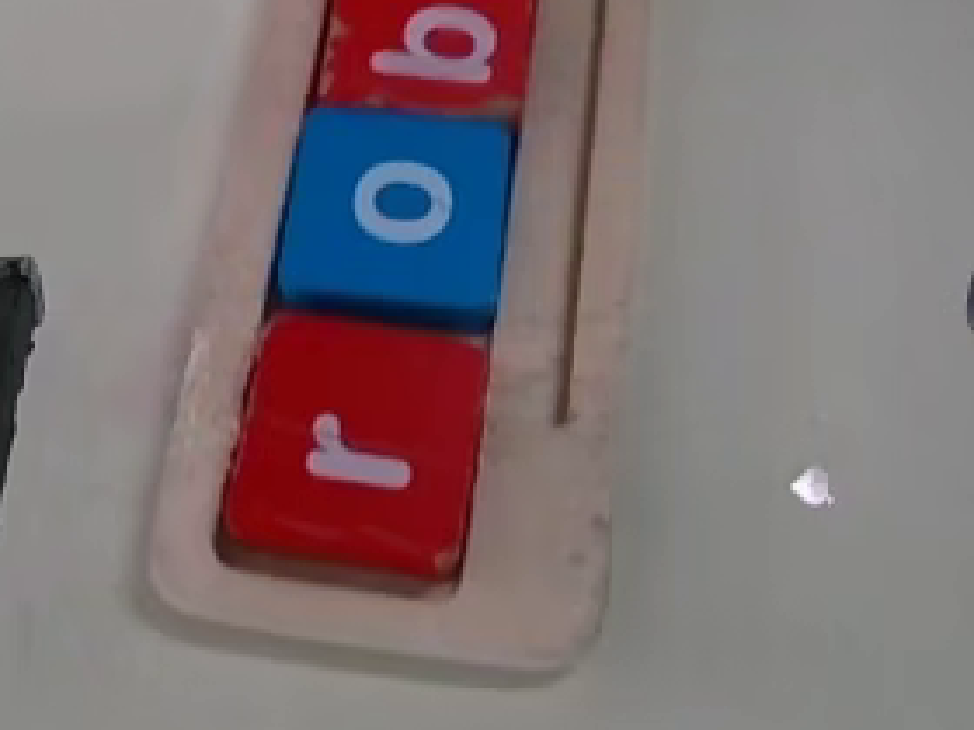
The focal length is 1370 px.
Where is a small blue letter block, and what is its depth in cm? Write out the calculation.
Location: (394, 231)
Opposite edges: (291, 207), (502, 228)
Size in the image = sqrt((502 - 291)^2 + (228 - 207)^2) = 212 px
Physical size ≈ 3.0 cm
Distance = focal length * physical size / size in the image = 1370 * 3.0 / 212 = 19.4 cm
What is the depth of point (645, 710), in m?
0.171
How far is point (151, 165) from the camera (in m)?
0.209
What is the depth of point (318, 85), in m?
0.215
